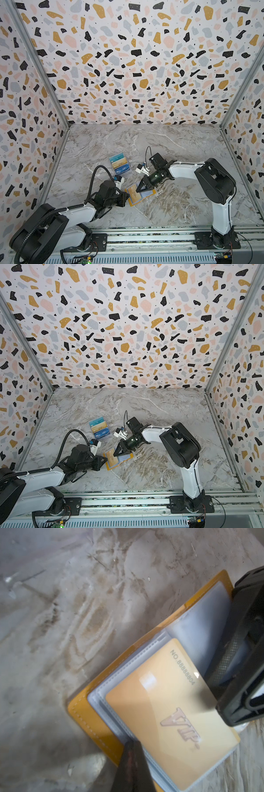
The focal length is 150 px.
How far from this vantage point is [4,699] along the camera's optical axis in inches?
2.86

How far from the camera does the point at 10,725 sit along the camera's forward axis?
0.071 meters

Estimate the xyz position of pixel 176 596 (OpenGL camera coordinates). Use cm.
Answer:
(4.9, 6.3, -16.4)

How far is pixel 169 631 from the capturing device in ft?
0.311

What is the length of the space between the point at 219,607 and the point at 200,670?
4.5 cm

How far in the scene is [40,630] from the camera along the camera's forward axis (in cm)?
8.8

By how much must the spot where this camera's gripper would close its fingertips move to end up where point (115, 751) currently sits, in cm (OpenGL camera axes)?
(-0.9, 0.3, 0.3)

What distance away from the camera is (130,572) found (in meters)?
0.135

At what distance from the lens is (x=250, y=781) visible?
165mm

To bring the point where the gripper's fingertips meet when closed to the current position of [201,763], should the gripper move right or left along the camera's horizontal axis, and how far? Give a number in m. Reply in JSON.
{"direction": "right", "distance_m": 0.046}

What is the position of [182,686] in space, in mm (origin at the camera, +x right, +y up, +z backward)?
(31, -16, -90)

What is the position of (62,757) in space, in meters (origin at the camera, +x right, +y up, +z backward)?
(-0.038, -0.050, -0.079)

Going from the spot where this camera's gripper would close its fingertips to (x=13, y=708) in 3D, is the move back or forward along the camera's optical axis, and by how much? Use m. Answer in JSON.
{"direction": "back", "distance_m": 0.018}

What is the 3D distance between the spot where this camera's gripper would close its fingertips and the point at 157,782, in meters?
0.026

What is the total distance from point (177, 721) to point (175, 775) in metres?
0.034

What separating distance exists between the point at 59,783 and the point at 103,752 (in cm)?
2.6

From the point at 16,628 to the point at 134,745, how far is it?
3.54 inches

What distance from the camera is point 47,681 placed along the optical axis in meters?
0.083

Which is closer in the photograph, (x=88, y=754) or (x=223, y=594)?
(x=88, y=754)

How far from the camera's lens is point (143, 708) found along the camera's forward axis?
0.087 m

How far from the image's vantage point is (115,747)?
3.47 inches

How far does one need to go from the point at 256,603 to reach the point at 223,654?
3.6 centimetres

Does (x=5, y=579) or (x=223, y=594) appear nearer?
(x=5, y=579)

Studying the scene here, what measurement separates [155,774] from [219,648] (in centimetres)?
8.8
